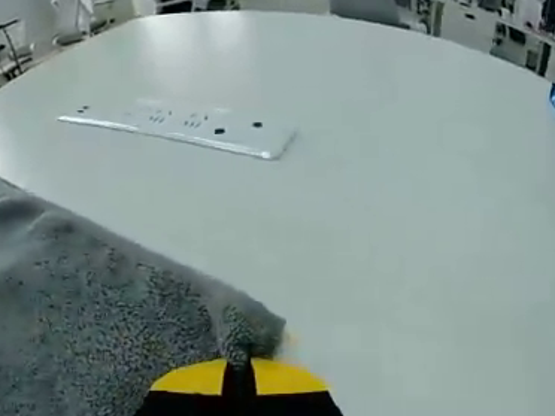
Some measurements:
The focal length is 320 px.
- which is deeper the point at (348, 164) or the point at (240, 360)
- the point at (348, 164)
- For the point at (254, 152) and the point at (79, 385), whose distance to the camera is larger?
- the point at (254, 152)
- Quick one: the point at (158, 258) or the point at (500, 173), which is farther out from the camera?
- the point at (500, 173)
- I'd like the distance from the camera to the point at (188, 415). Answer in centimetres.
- about 7.0 cm
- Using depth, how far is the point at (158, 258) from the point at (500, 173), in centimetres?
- about 28.3 cm
